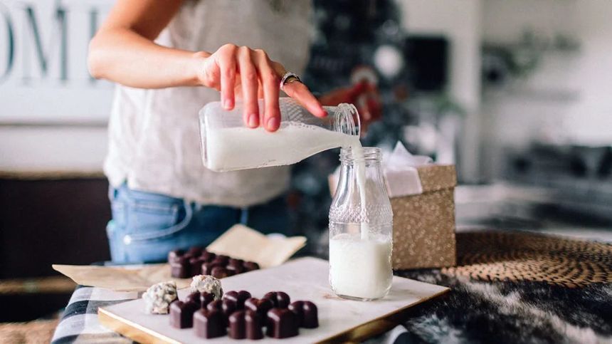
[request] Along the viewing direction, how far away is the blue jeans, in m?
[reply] 1.31
